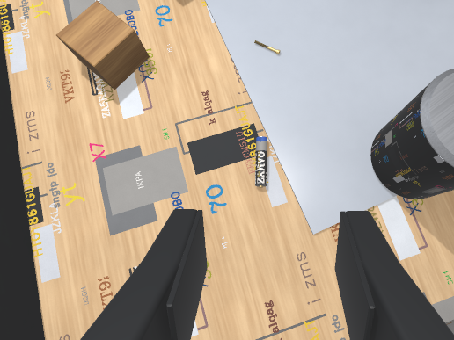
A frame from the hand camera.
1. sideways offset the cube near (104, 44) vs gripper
About 141 mm left.
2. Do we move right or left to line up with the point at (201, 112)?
Hmm, left.
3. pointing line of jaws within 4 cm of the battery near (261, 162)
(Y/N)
N
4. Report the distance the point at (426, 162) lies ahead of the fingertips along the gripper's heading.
Roughly 126 mm.
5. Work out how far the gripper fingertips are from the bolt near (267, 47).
My estimate: 275 mm.
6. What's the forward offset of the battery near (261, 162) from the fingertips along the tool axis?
The battery near (261, 162) is 195 mm ahead.
